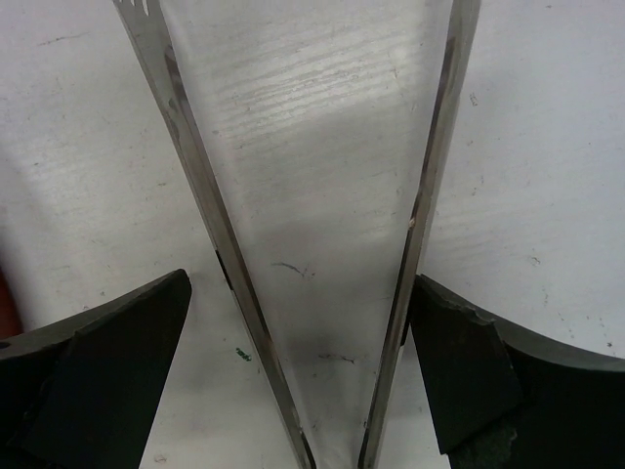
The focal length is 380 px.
which is nearer, the surface at <104, 349> or the surface at <475, 194>
It looks like the surface at <104, 349> is nearer.
How far away does the surface at <41, 30> sit from the point where this was shot?
That's 13.3 centimeters.
Give me the direct distance from the surface at <117, 279> to the surface at <552, 434>.
Roughly 15.5 centimeters.
Find the depth of the surface at <384, 432>.
Its depth is about 17.5 centimeters.
closer one? the surface at <117, 279> / the surface at <552, 434>
The surface at <552, 434> is in front.
In this picture, how far from the camera is the surface at <338, 235>?
Somewhere near 15.0 centimeters.
If I drew a straight line from the surface at <104, 349> to the surface at <41, 30>, how long would it be?
Straight line: 11.8 centimeters.
